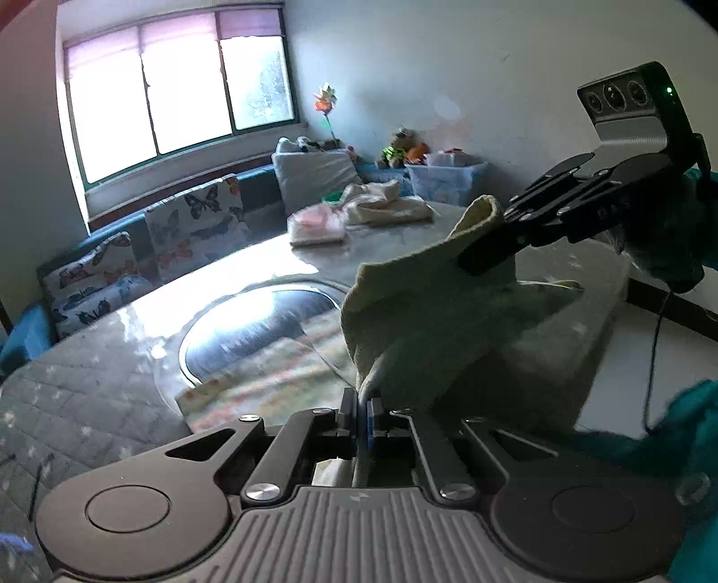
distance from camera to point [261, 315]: 48 centimetres
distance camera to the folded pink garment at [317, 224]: 68 centimetres
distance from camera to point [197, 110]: 218 centimetres
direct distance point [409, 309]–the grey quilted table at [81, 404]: 47 centimetres
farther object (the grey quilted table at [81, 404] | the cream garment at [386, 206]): the cream garment
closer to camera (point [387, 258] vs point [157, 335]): point [157, 335]
